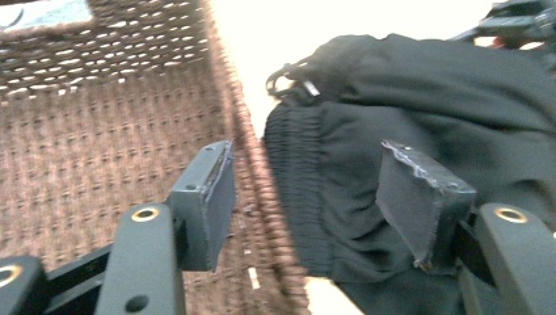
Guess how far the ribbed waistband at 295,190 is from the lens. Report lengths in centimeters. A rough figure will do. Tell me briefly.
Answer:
From the lens, the ribbed waistband at 295,190 is about 26cm away.
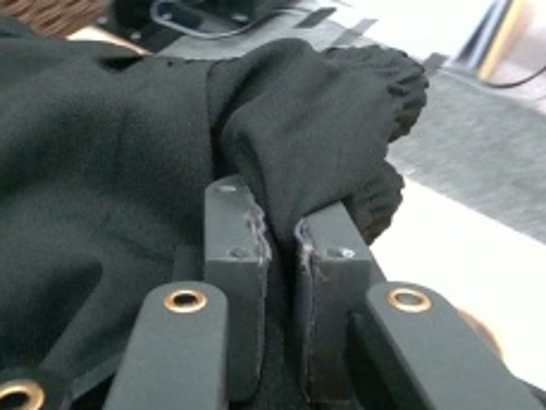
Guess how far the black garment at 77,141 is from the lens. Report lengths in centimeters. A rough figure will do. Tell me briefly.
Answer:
From the lens, the black garment at 77,141 is about 11cm away.
